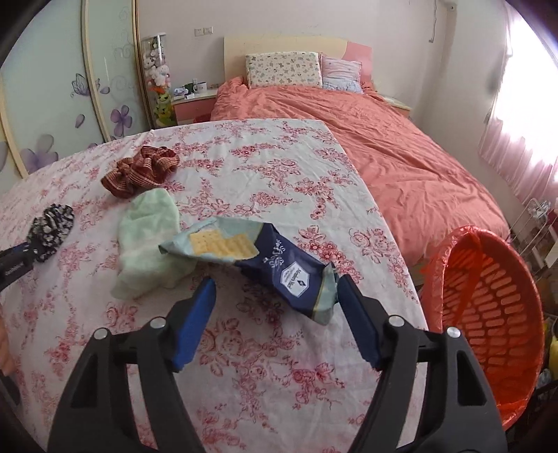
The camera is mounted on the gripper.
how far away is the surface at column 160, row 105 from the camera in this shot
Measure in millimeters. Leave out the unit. 1581
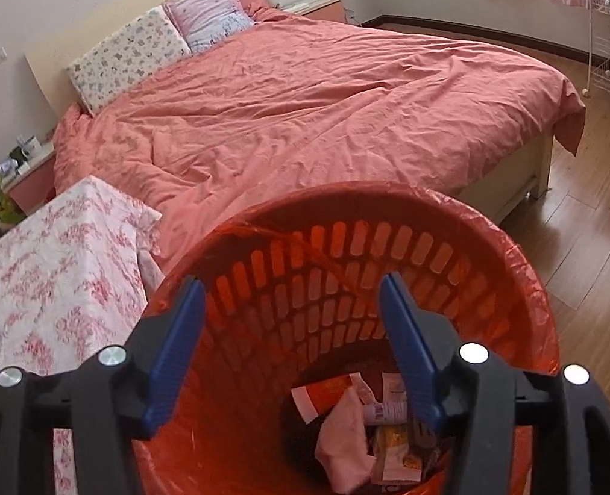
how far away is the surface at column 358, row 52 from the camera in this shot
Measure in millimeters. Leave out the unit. 1143
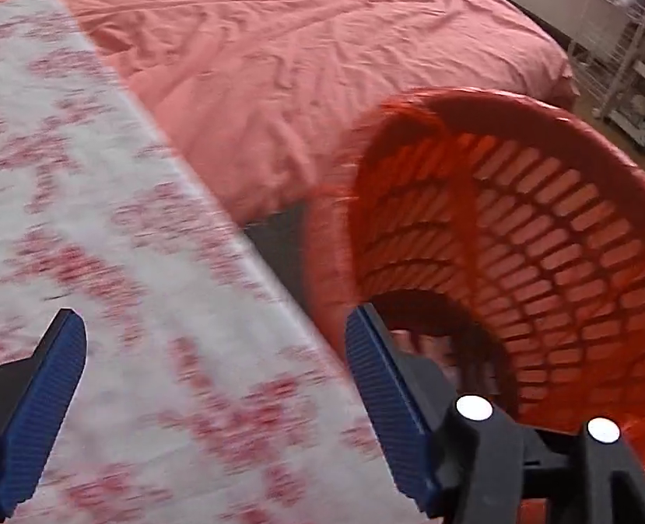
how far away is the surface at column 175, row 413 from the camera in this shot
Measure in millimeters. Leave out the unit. 156
